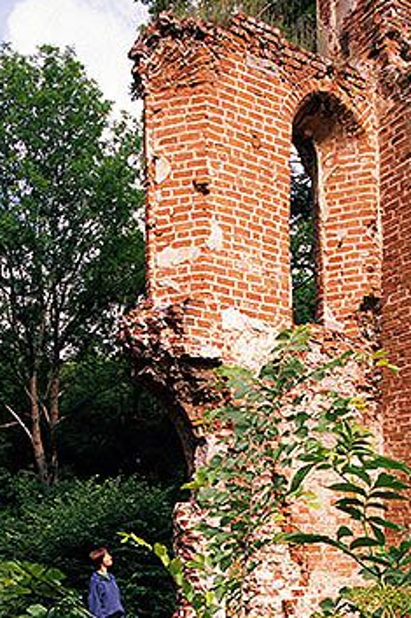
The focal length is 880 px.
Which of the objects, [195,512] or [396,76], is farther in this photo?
[396,76]

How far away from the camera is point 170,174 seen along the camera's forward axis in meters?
8.16

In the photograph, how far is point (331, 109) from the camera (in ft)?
30.5

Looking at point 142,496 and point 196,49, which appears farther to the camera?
point 142,496

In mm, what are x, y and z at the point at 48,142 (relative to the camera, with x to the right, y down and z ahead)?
(-3860, -4068, 21250)

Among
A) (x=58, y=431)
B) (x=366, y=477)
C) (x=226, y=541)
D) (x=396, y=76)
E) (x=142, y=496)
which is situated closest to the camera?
(x=366, y=477)

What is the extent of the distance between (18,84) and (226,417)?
19798 mm

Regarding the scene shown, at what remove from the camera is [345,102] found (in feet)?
30.2

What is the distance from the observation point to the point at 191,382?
7.75 metres

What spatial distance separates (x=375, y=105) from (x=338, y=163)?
2.46 ft

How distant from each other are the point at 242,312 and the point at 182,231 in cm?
90

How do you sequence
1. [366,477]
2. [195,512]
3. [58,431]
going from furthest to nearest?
1. [58,431]
2. [195,512]
3. [366,477]

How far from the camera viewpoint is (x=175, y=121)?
325 inches

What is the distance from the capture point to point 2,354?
2113 cm

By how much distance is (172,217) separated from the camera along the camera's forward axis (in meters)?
8.08

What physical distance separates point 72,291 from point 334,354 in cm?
1355

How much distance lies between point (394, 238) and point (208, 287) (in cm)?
216

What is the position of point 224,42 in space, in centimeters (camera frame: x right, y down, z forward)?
(19, -255, 833)

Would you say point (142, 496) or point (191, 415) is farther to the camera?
point (142, 496)

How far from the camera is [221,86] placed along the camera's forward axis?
27.1 ft

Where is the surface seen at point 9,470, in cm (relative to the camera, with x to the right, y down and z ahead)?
(-471, 385, 2139)

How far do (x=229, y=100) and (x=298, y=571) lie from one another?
429 cm

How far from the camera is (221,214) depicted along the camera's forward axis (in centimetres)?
808
